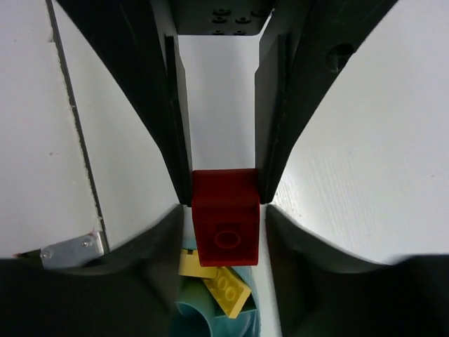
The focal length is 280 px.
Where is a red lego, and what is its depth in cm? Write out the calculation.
Pixel: (225, 199)
Opposite edges: (193, 217), (259, 217)
Size in the image = 259 - 193 = 66 px
Physical size ~ 3.1 cm
Depth = focal length * physical size / size in the image = 280 * 3.1 / 66 = 13.2 cm
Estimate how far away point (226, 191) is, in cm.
13.1
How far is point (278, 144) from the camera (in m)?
0.105
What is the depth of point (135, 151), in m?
0.380
